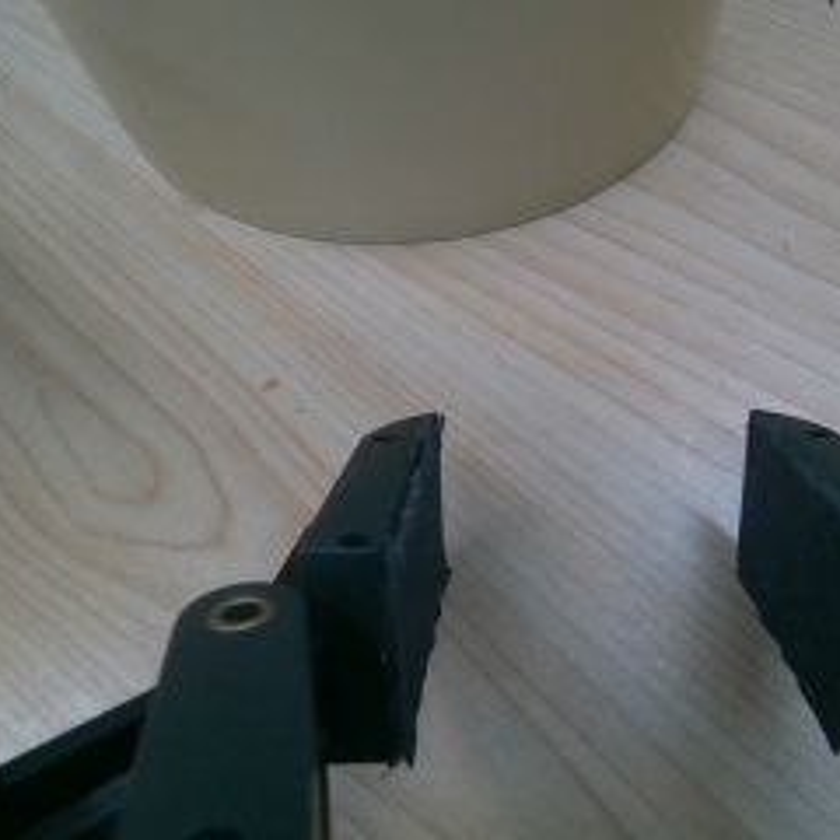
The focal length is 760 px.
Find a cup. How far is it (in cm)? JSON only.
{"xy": [358, 120], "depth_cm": 11.9}
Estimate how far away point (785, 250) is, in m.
0.14
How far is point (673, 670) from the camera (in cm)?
10.2
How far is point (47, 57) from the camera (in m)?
0.17
